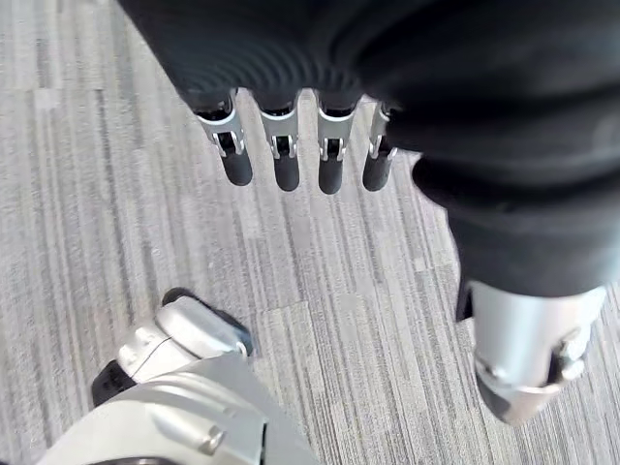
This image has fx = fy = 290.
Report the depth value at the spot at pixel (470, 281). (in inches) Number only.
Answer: 4.0
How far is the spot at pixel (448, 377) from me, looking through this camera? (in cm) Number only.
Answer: 75.9
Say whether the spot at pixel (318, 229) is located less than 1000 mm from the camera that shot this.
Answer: yes
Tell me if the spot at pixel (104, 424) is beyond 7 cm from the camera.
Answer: yes
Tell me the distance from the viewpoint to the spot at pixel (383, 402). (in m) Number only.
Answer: 0.676
